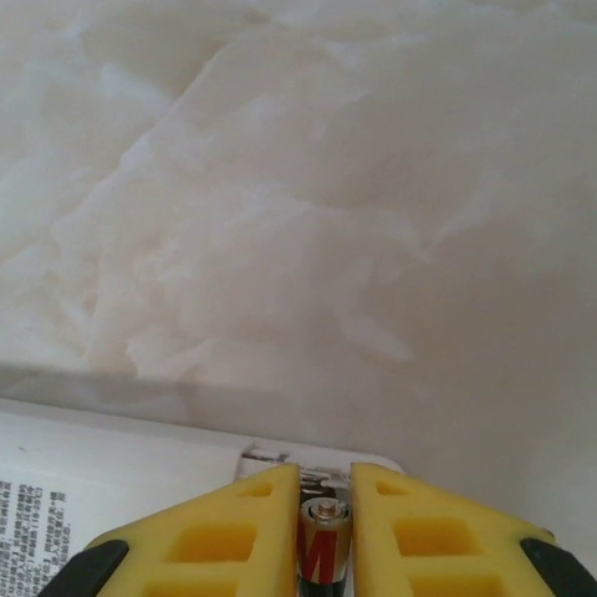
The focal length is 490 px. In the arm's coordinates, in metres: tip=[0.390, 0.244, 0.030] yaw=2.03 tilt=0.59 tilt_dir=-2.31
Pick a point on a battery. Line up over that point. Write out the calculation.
Battery: pixel (326, 516)
Going straight down, the gripper lands at: (325, 488)
Offset right in the image ≈ 0.002 m
Offset up in the image ≈ -0.002 m
Image right, in the arm's axes = (cos(yaw), sin(yaw)) = (cos(2.03), sin(2.03)) = (-0.443, 0.896)
Image up, in the arm's axes = (-sin(yaw), cos(yaw)) = (-0.896, -0.443)
Move = offset right * image right + offset up * image up = 0.002 * (-0.443, 0.896) + (-0.002) * (-0.896, -0.443) = (0.001, 0.003) m
New position = tip + move = (0.390, 0.244) + (0.001, 0.003) = (0.391, 0.247) m
Distance to move = sqrt(0.001^2 + 0.003^2) = 0.003 m
Lined up already (within 0.02 m)? 0.003 < 0.02, so yes
